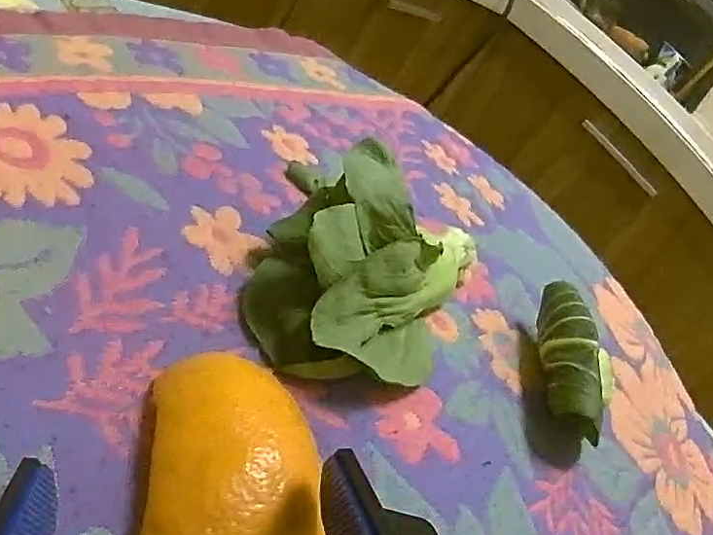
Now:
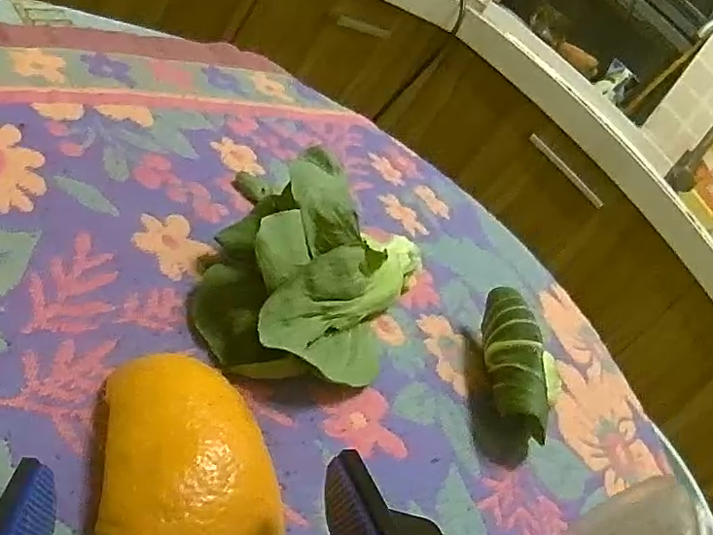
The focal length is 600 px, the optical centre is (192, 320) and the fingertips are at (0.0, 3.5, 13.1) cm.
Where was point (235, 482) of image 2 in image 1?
[284, 490]
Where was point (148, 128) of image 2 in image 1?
[197, 117]
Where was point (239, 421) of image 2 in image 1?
[290, 427]
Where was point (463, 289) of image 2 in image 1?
[518, 283]
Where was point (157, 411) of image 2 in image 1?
[203, 415]
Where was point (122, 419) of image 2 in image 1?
[168, 422]
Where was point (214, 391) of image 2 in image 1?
[264, 394]
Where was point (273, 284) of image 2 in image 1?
[327, 281]
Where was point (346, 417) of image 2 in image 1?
[399, 418]
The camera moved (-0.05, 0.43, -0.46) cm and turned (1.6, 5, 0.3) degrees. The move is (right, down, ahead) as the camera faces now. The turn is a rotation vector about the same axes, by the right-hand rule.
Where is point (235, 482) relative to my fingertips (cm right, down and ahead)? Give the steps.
Same point in image 1: (284, 490)
Lens distortion: too large to triangulate
Estimated depth ≈ 13.0 cm
Right of the camera = (x - centre x) · depth / focal length = (235 - 192) · 13.0 / 600 = 0.9 cm
Down from the camera = (y - centre y) · depth / focal length = (482 - 320) · 13.0 / 600 = 3.5 cm
Offset = (right, down, depth) - fingertips = (0.9, 3.5, 13.0) - (0.0, 3.5, 13.1) = (0.9, 0.0, -0.1) cm
Between the fingers? yes
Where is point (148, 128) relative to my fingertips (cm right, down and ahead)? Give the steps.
Same point in image 1: (197, 117)
Lens distortion: small
With the camera's turn undone = (197, 117) rotated by (-1.6, -5, -0.3) degrees = (144, 135)
Disparity in y = 135 - 128 = 7 px, too small to triangulate
Estimated depth ≈ 25.0 cm
Right of the camera ≈ -1.9 cm
Down from the camera ≈ -8.3 cm
Offset = (right, down, depth) - fingertips = (-1.9, -8.3, 25.0) - (0.0, 3.5, 13.1) = (-1.9, -11.8, 11.9) cm
Between the fingers? no
